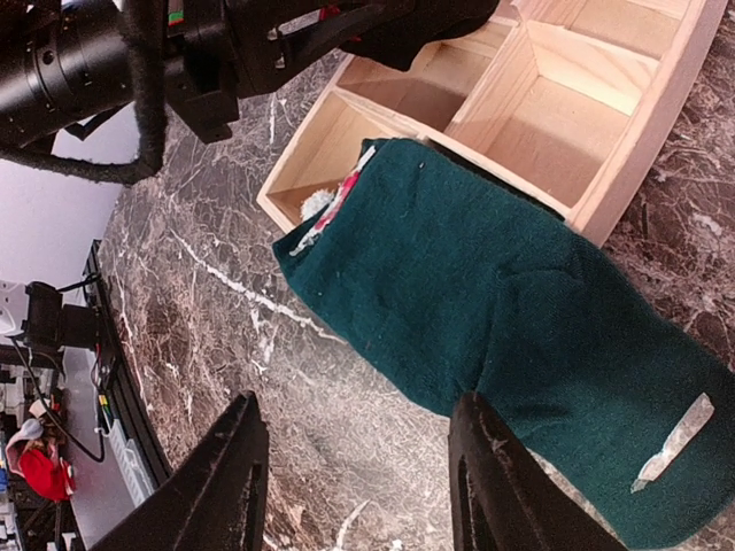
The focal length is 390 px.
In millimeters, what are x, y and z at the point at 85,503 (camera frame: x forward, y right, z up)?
(515, -489, -411)

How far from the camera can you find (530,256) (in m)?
0.120

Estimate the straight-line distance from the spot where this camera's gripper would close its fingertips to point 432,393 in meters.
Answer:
0.060

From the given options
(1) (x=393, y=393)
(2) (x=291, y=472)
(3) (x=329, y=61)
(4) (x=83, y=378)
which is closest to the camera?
(1) (x=393, y=393)

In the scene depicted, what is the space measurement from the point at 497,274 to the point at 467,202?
1.33 inches

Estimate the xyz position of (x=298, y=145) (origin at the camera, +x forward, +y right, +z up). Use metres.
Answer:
(0.214, -0.033, 0.075)

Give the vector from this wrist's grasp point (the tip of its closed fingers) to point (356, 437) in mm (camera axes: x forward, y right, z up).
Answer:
(136, -1, -64)

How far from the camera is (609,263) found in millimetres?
115

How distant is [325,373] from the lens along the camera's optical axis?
9.42 inches

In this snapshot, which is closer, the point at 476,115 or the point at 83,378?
the point at 476,115

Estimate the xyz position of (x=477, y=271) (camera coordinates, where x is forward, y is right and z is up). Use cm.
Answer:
(13.6, 4.3, 0.2)

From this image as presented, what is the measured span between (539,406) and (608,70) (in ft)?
0.489

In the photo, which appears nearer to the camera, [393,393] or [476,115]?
[476,115]

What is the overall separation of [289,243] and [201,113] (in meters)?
0.076

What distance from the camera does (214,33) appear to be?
3.95 inches

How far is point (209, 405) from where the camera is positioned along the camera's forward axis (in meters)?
0.310

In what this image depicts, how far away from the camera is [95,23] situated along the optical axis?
10.2 cm

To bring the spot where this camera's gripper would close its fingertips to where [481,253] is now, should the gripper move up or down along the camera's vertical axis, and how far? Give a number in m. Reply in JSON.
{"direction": "up", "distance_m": 0.038}

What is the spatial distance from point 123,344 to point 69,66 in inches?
17.06

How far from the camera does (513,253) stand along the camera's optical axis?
0.125 metres

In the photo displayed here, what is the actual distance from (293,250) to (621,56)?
0.174 meters

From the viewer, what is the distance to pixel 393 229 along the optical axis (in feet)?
0.527

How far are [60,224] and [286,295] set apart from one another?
1.914 feet

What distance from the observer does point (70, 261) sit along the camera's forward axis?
0.625 m

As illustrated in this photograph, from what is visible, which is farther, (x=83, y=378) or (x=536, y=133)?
(x=83, y=378)

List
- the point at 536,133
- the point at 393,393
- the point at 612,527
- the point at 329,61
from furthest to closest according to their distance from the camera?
the point at 329,61 → the point at 393,393 → the point at 536,133 → the point at 612,527

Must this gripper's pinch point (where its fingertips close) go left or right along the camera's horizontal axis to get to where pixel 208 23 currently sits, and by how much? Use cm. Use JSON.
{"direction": "left", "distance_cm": 4.6}
